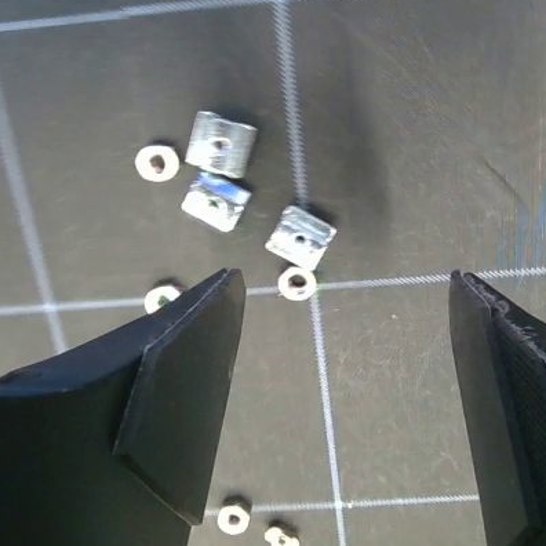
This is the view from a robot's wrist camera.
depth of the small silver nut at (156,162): 20.1 centimetres
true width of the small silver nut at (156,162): 1.7 centimetres
